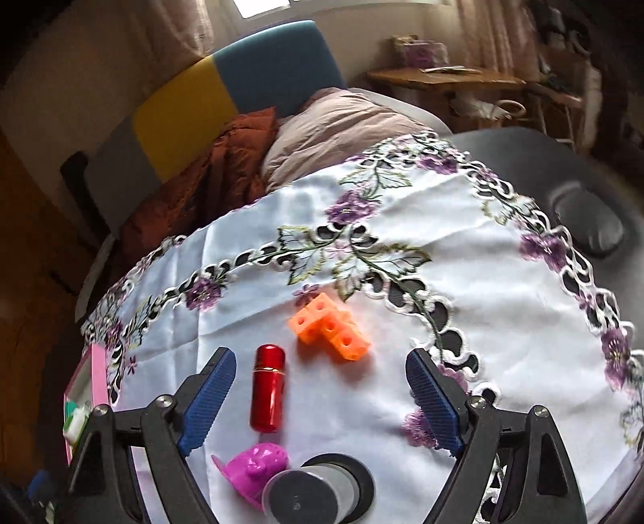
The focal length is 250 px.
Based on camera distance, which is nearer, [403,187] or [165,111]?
[403,187]

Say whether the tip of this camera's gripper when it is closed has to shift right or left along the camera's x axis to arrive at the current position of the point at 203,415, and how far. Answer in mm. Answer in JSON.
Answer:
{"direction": "left", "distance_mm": 45}

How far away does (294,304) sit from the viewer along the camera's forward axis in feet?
0.774

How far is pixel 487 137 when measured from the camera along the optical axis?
12.05 inches

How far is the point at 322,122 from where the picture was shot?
450 mm

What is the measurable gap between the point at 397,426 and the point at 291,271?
182 mm

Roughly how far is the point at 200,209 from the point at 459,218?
1.892ft

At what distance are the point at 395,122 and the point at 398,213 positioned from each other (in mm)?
286

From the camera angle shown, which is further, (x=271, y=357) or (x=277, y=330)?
(x=277, y=330)

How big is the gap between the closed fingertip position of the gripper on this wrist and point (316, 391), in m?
0.072

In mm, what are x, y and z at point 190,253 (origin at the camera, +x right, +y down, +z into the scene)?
(-207, -46, 353)

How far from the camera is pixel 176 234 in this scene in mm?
540

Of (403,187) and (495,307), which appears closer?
(495,307)

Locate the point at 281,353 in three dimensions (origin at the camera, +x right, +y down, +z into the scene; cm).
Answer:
(-3.2, 5.8, 19.5)

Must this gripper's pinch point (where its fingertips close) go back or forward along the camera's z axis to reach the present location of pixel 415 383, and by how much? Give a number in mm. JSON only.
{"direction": "back", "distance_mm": 30}

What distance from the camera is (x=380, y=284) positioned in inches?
8.64

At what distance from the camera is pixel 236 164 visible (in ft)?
1.707

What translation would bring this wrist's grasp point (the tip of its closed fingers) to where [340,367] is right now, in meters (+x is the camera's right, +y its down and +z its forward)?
(0.015, 0.031, 0.059)

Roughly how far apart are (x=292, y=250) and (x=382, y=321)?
0.137 m

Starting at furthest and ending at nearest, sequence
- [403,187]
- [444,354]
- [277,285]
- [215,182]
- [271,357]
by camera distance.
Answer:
[215,182] > [403,187] > [277,285] > [271,357] > [444,354]

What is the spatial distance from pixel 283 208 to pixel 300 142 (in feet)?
0.786

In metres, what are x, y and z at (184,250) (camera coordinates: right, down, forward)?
(-0.227, -0.053, 0.366)

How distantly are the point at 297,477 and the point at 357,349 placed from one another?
0.100 meters

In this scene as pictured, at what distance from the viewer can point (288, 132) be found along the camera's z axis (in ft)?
1.709

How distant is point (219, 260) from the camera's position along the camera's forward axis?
31.4 centimetres

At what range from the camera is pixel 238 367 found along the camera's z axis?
21.4 centimetres

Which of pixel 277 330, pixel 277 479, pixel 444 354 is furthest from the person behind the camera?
pixel 277 330
